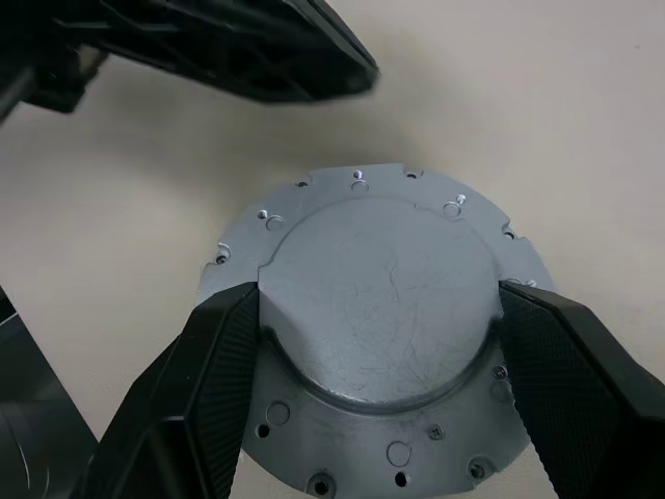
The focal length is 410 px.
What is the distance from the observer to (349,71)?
0.10 m

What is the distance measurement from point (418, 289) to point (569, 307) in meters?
0.03

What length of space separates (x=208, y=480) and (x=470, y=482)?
0.05 meters

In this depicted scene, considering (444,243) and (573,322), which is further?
(444,243)

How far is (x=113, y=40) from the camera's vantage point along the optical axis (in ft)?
0.29

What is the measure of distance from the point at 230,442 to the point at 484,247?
7.1cm

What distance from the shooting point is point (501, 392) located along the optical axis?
88 millimetres

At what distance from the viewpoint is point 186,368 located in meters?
0.06

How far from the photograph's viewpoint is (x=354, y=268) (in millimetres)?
96

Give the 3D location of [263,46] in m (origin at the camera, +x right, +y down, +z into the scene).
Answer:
(-0.014, -0.044, 0.089)

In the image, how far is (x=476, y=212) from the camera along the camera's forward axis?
0.361 ft

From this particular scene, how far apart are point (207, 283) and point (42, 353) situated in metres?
0.08

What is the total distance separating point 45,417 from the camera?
12.2cm

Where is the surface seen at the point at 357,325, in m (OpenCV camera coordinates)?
(0.007, 0.016, 0.090)

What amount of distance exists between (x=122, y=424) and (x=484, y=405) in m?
0.07

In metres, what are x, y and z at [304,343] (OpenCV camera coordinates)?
(-0.005, 0.020, 0.088)

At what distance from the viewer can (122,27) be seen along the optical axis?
0.09 metres

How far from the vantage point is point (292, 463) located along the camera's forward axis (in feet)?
0.27

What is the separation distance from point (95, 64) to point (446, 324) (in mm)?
113

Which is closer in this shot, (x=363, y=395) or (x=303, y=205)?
(x=363, y=395)
